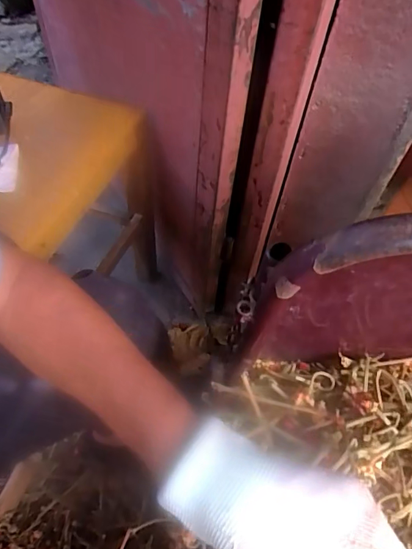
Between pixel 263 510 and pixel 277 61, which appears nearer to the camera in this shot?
pixel 263 510

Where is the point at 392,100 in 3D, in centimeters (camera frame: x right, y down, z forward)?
(21.4, -20.0, 52.4)

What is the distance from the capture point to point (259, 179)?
1.990ft

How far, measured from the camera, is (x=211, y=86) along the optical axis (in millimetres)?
512

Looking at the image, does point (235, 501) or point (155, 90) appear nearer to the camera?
point (235, 501)

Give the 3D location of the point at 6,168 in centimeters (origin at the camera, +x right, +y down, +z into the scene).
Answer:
(-26.7, -14.1, 56.7)

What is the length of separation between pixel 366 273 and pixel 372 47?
346 mm

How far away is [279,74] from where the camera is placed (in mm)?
485

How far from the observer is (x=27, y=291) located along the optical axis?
1.035 ft

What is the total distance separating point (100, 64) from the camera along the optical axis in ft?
2.455

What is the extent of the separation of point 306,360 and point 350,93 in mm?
335

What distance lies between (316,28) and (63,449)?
75.4 cm

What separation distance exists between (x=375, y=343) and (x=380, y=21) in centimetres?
33.5

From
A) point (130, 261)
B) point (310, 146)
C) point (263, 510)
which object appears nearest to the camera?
point (263, 510)

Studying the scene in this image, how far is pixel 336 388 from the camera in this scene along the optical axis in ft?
1.174

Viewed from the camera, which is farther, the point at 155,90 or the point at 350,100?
the point at 155,90

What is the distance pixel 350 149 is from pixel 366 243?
42.1cm

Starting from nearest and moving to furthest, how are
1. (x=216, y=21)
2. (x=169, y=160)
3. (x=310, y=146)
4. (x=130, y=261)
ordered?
(x=216, y=21), (x=310, y=146), (x=169, y=160), (x=130, y=261)

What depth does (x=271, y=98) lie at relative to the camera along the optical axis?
506 millimetres

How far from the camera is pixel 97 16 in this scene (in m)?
0.680

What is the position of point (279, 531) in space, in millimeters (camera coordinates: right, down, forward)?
(34, 119, 198)

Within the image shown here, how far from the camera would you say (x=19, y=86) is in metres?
0.672

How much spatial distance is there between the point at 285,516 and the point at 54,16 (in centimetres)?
101.3
